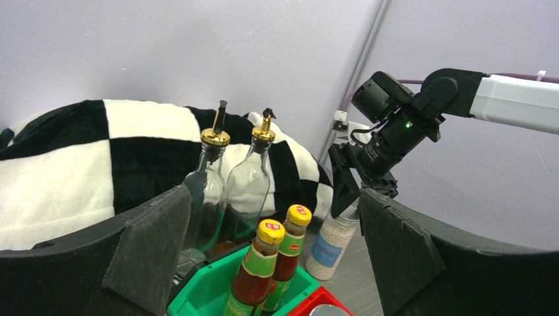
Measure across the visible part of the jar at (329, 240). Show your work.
Real size ≈ 5.5 cm
Opposite edges: (318, 234), (345, 249)
Size in the image = √((345 - 318)² + (249 - 234)²) = 31 px
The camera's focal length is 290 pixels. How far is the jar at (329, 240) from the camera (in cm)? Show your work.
Distance from the camera = focal length · real size / size in the image = 290 · 5.5 / 31 = 51.5 cm
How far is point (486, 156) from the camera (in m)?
0.690
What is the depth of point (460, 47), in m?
0.739
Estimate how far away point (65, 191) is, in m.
0.390
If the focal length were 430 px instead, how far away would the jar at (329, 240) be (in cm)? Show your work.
Distance from the camera = focal length · real size / size in the image = 430 · 5.5 / 31 = 76.3 cm
